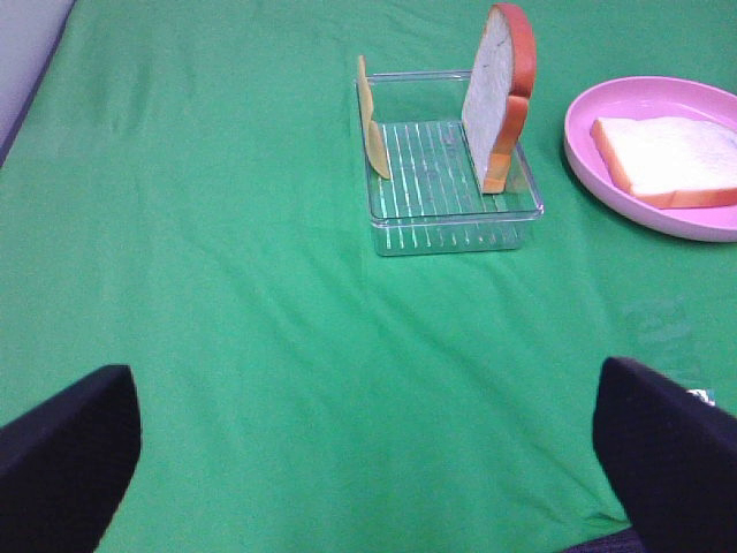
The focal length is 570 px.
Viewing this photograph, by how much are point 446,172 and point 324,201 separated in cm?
11.7

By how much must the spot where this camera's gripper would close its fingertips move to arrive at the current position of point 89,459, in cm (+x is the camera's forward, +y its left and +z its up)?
(-2.1, 4.8, -0.5)

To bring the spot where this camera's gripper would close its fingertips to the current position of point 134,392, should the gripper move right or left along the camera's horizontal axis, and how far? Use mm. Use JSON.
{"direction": "left", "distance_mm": 48}

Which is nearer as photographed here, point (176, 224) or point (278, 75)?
point (176, 224)

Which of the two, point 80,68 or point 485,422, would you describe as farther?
point 80,68

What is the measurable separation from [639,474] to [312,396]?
0.969ft

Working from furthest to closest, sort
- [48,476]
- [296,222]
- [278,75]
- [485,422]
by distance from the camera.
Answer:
[278,75] → [296,222] → [485,422] → [48,476]

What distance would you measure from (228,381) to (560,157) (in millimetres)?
364

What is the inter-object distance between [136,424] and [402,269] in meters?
0.343

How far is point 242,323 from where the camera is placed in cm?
41.8

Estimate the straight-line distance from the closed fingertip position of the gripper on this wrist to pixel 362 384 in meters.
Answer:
0.275

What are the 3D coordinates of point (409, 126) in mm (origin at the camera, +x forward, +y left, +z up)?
(567, -43, 125)

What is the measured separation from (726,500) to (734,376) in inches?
14.88

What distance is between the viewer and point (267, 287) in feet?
1.442

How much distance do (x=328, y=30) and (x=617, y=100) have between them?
0.334 m

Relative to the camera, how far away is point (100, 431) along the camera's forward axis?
103 millimetres

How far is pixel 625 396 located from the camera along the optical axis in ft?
0.357

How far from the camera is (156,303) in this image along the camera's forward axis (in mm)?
429

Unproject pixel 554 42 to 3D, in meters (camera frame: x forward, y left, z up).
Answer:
(0.670, -0.220, 0.245)

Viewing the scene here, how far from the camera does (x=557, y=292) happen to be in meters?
0.441

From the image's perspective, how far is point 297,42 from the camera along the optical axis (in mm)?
664

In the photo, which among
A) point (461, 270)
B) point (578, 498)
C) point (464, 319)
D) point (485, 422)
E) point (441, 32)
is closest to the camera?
point (578, 498)

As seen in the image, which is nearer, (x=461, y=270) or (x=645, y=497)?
(x=645, y=497)

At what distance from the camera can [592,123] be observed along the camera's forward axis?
0.557 meters

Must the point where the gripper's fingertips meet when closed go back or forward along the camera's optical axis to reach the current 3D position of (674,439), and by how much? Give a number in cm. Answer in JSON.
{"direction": "back", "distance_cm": 2.6}

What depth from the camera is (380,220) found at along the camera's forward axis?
440 millimetres

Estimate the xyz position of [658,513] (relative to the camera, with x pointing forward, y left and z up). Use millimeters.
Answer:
(100, -51, -46)
